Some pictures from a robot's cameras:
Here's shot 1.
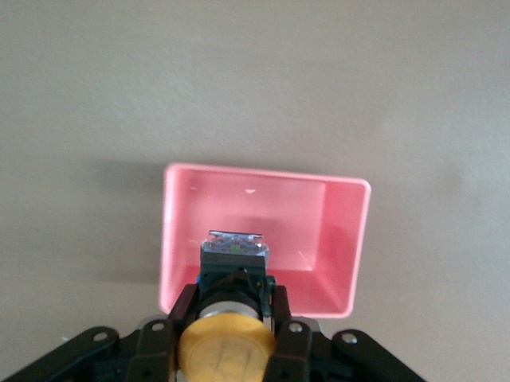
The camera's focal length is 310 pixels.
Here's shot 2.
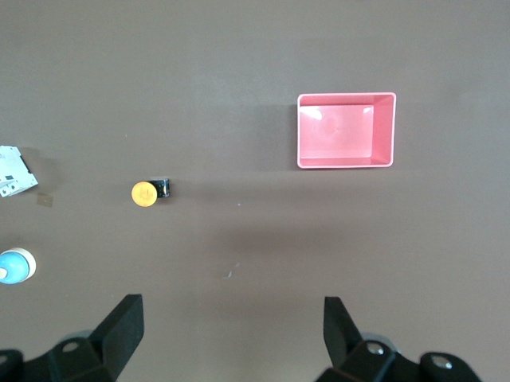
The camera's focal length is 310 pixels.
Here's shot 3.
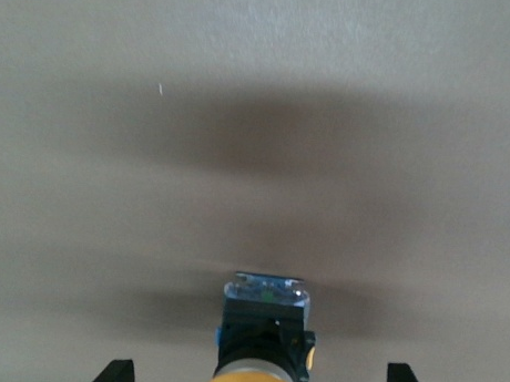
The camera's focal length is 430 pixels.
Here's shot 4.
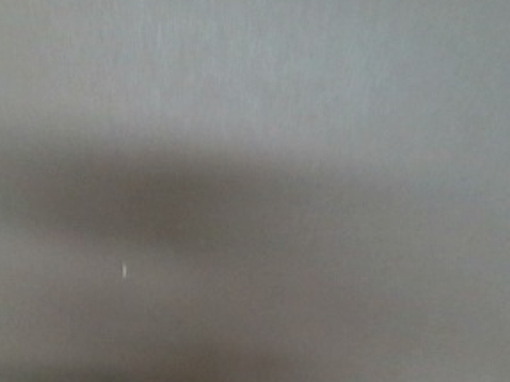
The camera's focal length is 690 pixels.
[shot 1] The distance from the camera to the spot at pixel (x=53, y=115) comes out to 253 mm.
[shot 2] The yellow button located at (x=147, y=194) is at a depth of 471 mm.
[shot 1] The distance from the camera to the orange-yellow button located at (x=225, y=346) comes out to 112 mm.
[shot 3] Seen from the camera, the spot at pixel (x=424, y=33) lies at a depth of 165 mm.
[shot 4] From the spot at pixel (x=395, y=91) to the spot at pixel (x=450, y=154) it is 31 mm.
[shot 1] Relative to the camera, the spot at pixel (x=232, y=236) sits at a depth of 181 mm.
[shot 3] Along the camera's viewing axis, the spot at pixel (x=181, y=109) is 181 mm out.
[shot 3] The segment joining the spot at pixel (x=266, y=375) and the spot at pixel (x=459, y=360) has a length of 127 mm.
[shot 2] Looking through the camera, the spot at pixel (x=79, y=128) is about 534 mm away.
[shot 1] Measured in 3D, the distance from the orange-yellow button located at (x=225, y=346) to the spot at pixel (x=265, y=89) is 218 mm.
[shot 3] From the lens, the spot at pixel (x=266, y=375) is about 125 mm away.
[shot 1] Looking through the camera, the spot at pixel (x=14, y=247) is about 266 mm away.
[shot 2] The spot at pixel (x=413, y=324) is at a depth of 585 mm.
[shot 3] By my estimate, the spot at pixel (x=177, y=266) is 200 mm from the camera.
